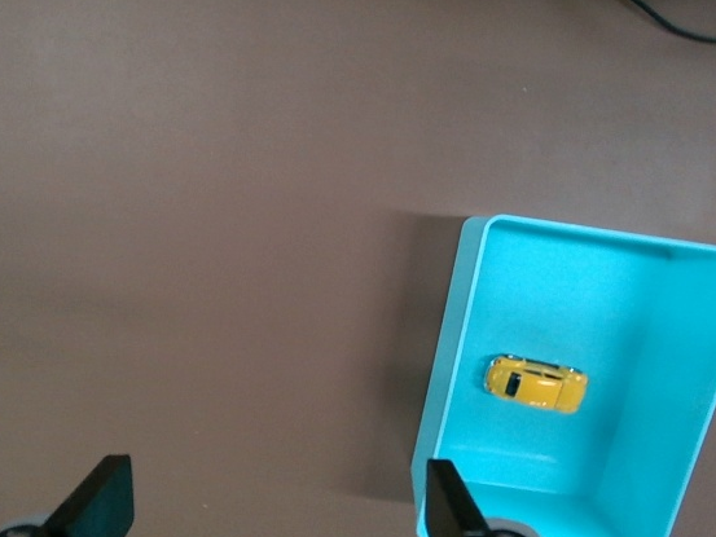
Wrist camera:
**Actual length of the car @ <535, 383>, please.
[a] 9 inches
[b] 4 inches**
[b] 4 inches

**For the log: distance between the car @ <535, 383> and the bin @ <456, 352>?
[a] 12 inches
[b] 8 inches
[c] 5 inches**
[c] 5 inches

**Any idea how wide the car @ <535, 383> is?
[a] 3 inches
[b] 1 inch
[c] 2 inches**
[c] 2 inches

**The bin @ <456, 352> vs the car @ <535, 383>, which is nearer the lens?
[a] the bin
[b] the car**
[a] the bin

